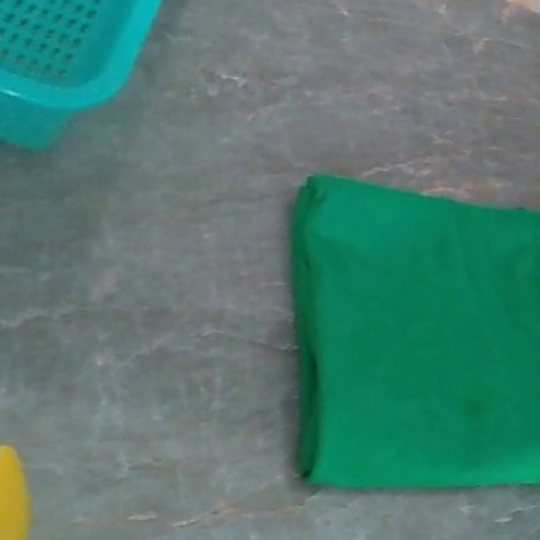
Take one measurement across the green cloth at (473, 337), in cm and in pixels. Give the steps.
Physical size: about 20.2 cm
Edges: (471, 207), (477, 486)
Size in the image = sqrt((477 - 471)^2 + (486 - 207)^2) = 279 px
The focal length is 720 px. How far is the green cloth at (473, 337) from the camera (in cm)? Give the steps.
Depth = focal length * physical size / size in the image = 720 * 20.2 / 279 = 52.1 cm
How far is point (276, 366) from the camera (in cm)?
43.9
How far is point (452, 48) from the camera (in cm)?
66.3
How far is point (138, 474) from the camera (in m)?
0.38
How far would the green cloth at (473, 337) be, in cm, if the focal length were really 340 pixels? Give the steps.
Depth = focal length * physical size / size in the image = 340 * 20.2 / 279 = 24.6 cm
